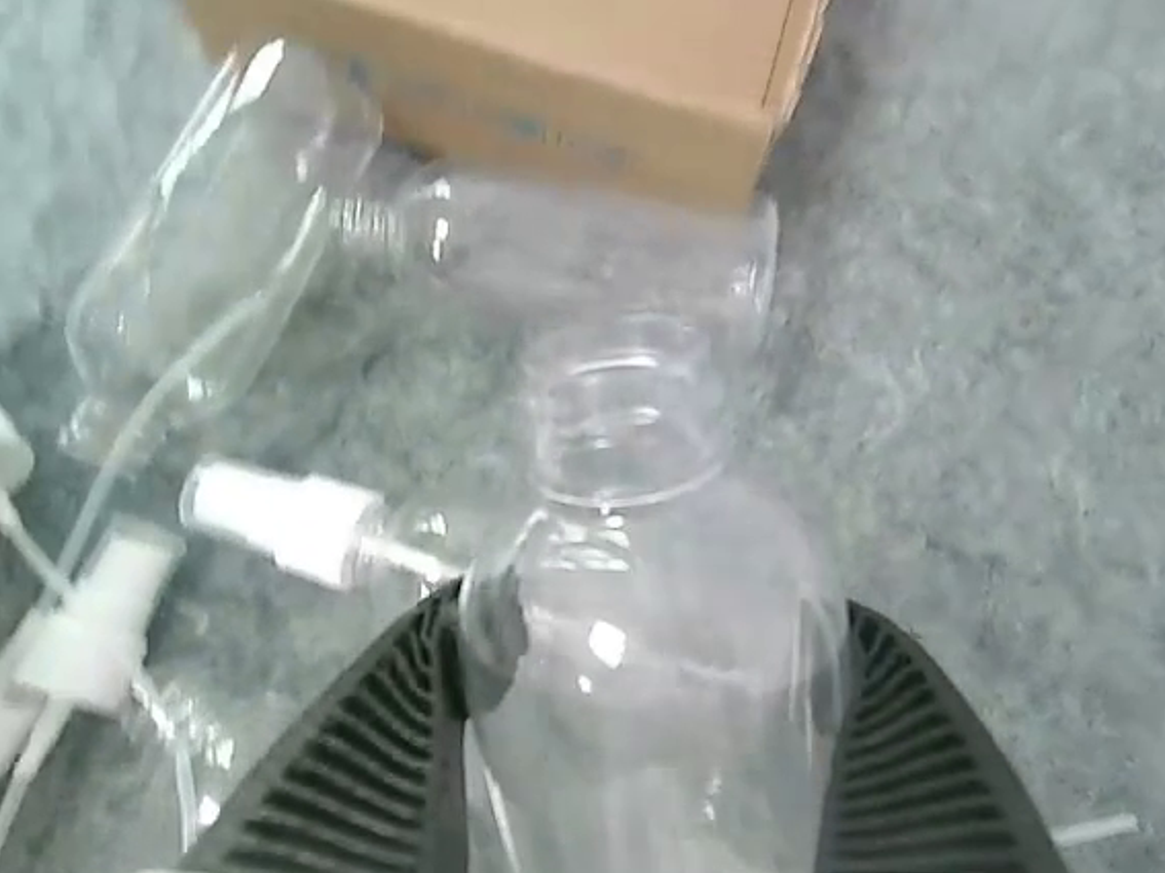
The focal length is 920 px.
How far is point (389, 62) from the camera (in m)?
0.24
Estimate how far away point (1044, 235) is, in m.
0.29
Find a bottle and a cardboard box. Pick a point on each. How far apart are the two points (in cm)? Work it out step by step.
Bottle: pixel (179, 315), depth ≈ 24.5 cm
Cardboard box: pixel (685, 128), depth ≈ 22.8 cm
Gap across the image ≈ 14.0 cm
Depth gap = 24.5 - 22.8 = 1.7 cm
Straight-line distance = sqrt(gap across the image^2 + depth gap^2) = sqrt(14.0^2 + 1.7^2) = 14.1 cm
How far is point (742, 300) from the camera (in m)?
0.27
